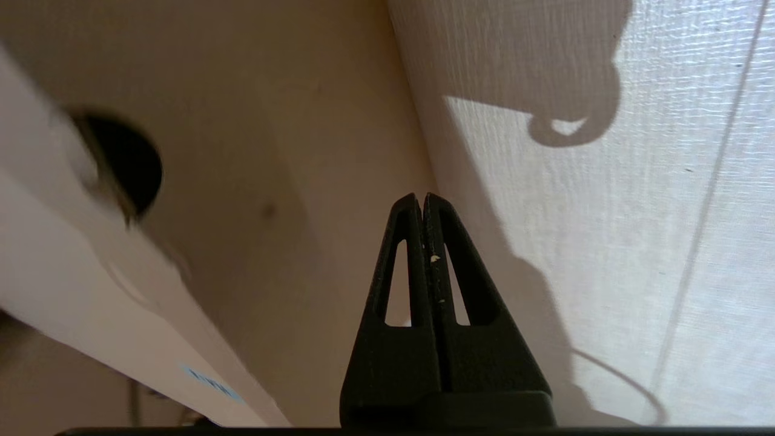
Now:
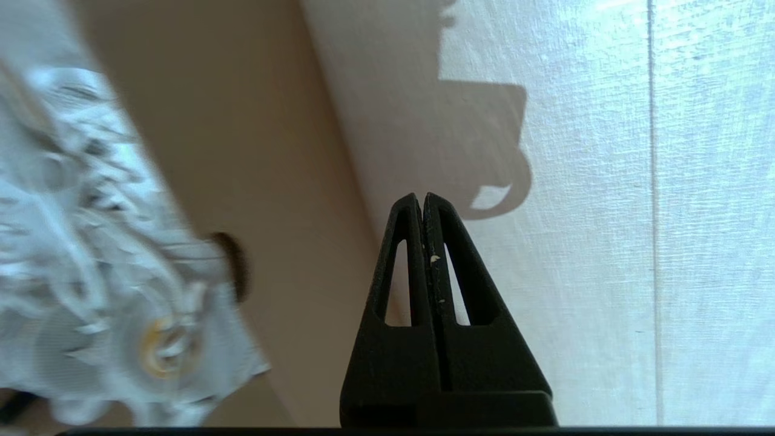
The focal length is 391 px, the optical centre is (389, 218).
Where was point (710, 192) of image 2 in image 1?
out of view
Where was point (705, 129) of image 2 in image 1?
out of view
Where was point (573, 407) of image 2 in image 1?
[574, 262]
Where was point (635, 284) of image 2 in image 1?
[697, 84]
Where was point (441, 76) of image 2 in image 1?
out of view
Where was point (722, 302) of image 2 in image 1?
out of view
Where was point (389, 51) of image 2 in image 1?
out of view
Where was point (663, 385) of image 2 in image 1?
[696, 241]
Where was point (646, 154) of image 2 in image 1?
out of view
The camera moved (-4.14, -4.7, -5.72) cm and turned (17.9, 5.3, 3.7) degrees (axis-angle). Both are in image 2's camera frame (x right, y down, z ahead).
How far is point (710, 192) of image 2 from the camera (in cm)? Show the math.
In image 1: out of view, so can't triangulate
Estimated depth: about 18.5 cm
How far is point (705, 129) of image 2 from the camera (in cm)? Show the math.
In image 1: out of view, so can't triangulate
Estimated depth: about 17.3 cm
